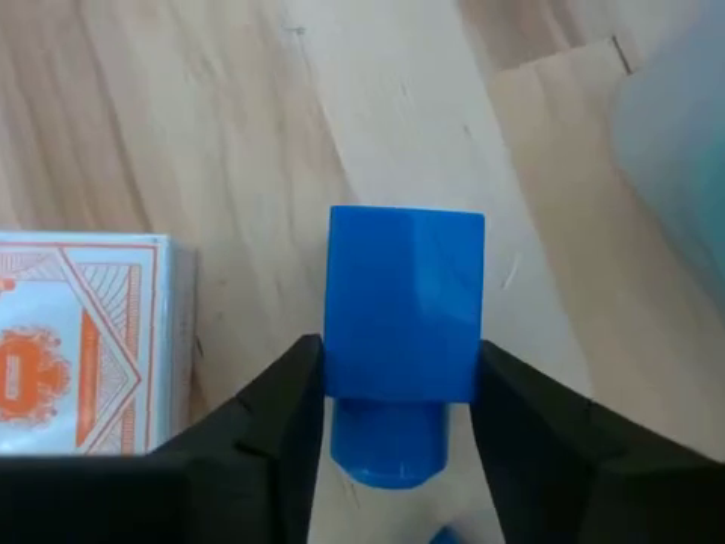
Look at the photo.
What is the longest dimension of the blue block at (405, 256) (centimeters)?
approx. 5.7 cm
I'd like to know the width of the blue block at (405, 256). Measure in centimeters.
approx. 3.0 cm
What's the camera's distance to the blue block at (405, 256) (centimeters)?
approx. 9.9 cm
